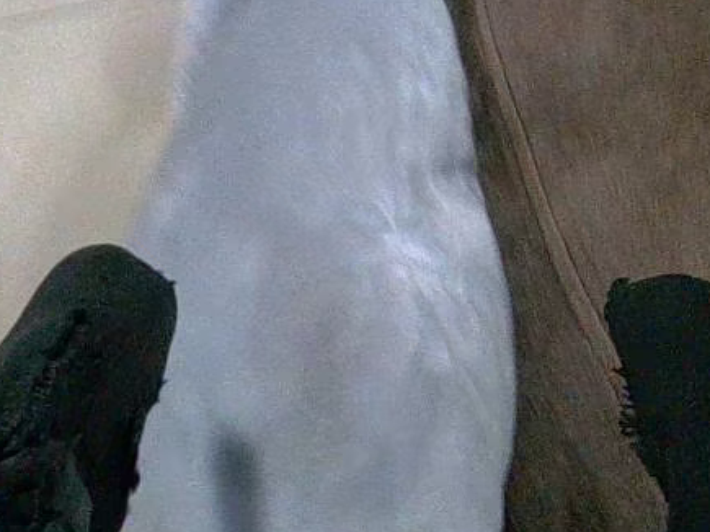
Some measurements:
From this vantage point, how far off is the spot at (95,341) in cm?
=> 7.4 centimetres
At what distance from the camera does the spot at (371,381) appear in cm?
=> 15.5 centimetres
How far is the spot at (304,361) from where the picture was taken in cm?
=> 15.8 centimetres
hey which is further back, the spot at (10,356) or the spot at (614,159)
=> The spot at (614,159)
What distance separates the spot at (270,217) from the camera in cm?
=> 17.7 centimetres
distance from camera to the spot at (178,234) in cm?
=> 18.9 centimetres
